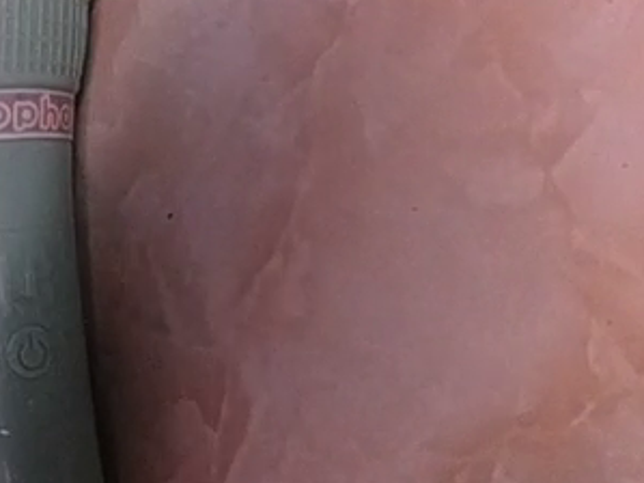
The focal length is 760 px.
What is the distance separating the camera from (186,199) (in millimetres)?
148

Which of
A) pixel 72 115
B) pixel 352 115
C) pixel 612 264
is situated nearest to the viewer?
pixel 612 264

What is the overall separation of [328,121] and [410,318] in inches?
1.44

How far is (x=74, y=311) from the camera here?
0.15 metres

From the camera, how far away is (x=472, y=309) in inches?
4.73

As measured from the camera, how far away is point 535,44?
113mm

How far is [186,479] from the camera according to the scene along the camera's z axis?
5.97 inches

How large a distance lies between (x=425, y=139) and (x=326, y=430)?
0.179 ft

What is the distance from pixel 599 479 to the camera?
111 mm

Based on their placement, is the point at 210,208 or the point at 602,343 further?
the point at 210,208

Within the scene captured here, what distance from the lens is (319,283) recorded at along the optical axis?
0.13 meters

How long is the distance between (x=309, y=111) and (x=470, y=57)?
3.1cm

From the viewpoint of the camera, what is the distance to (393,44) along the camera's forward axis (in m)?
0.12

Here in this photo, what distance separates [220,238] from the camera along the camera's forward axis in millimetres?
144

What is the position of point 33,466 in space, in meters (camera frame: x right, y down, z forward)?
(-0.057, 0.044, 0.139)

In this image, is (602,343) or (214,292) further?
(214,292)

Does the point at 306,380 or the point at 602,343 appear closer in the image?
the point at 602,343

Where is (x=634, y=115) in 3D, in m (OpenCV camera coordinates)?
(0.046, -0.019, 0.106)

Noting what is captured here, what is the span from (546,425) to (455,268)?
0.096 feet

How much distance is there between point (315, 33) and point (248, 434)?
76mm

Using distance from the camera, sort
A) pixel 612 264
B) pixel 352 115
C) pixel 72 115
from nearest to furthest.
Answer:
pixel 612 264 < pixel 352 115 < pixel 72 115

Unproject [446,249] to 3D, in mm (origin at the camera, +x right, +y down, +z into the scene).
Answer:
(20, 1, 122)
